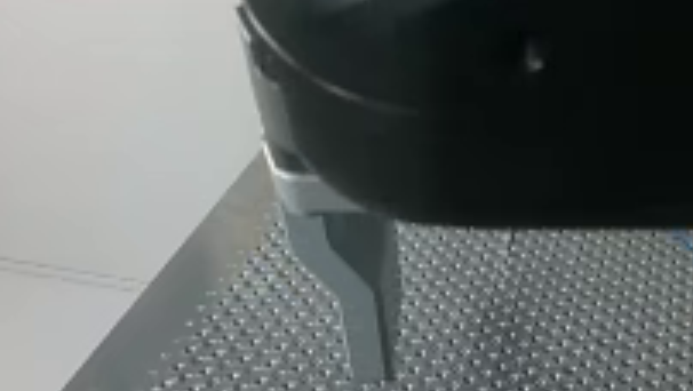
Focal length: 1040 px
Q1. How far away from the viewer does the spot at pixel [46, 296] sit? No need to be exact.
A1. approx. 201 centimetres

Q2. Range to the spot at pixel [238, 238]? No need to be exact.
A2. approx. 89 centimetres

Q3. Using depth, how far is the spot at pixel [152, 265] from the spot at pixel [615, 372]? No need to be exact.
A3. approx. 134 centimetres

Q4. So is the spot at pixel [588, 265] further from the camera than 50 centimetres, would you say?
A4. yes

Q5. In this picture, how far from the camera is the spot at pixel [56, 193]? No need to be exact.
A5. approx. 194 centimetres

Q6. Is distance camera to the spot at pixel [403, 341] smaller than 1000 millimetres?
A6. yes

